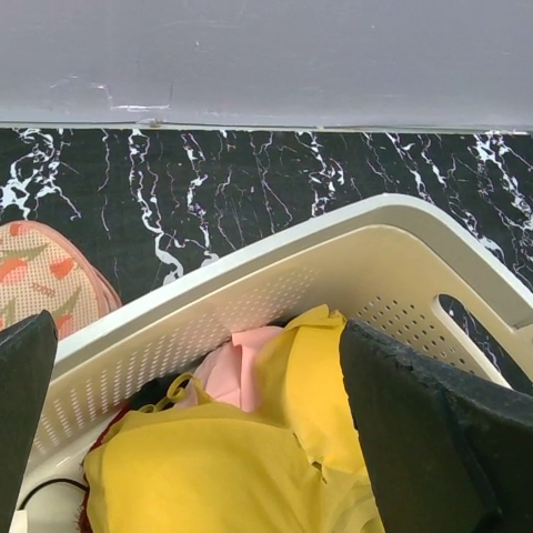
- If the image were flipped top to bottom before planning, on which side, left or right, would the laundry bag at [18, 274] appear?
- left
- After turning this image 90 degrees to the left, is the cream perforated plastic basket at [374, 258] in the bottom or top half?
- top
